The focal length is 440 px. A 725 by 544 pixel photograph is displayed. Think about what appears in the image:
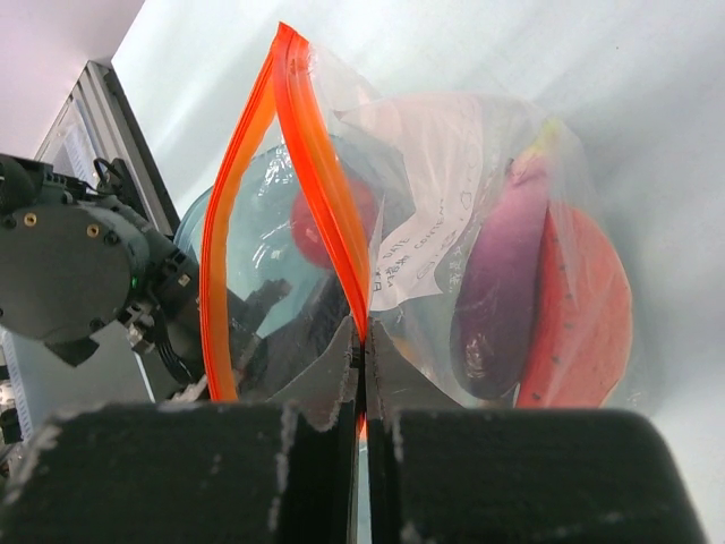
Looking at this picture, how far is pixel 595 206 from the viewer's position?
0.294 m

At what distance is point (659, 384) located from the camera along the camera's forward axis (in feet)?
0.913

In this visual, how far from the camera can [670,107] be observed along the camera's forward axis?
0.927ft

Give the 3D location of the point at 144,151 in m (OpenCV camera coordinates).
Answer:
(-0.312, -0.173, 0.614)

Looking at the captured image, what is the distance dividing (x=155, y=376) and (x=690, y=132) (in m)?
0.595

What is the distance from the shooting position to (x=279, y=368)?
0.779ft

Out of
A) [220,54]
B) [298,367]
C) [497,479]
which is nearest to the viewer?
[497,479]

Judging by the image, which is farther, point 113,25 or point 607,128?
point 113,25

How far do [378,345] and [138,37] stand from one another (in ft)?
2.381

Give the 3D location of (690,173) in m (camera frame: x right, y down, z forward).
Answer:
(0.203, -0.063, 0.275)

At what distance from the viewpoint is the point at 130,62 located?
650 millimetres

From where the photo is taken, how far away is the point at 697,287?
27.0cm

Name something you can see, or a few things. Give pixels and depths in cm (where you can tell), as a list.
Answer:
- red-orange wedge slice (583, 317): 24.6 cm
- purple eggplant (504, 295)
- zipper (317, 170)

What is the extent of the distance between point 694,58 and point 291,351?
0.308 metres

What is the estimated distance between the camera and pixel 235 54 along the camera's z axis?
0.519 m

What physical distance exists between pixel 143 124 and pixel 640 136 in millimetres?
609

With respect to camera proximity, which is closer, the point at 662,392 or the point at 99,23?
the point at 662,392

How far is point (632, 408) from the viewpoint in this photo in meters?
0.284
